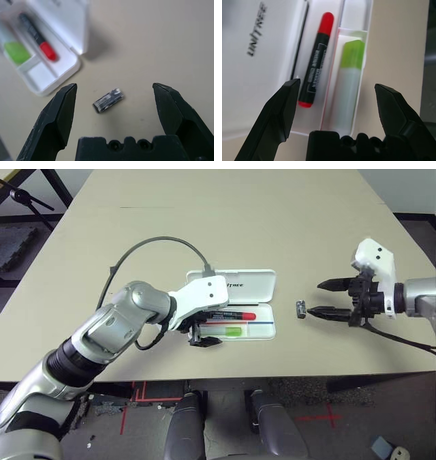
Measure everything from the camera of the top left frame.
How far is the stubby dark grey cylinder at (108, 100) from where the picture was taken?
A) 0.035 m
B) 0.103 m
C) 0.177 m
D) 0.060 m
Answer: C) 0.177 m
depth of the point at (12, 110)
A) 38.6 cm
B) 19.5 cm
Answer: B) 19.5 cm
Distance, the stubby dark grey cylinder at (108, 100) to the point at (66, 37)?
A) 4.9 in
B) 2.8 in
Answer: A) 4.9 in
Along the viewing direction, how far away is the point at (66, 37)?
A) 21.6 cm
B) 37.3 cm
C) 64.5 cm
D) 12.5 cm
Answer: A) 21.6 cm
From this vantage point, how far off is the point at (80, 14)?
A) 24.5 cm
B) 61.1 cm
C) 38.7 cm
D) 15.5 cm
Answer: D) 15.5 cm
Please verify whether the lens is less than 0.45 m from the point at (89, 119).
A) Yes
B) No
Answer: A) Yes
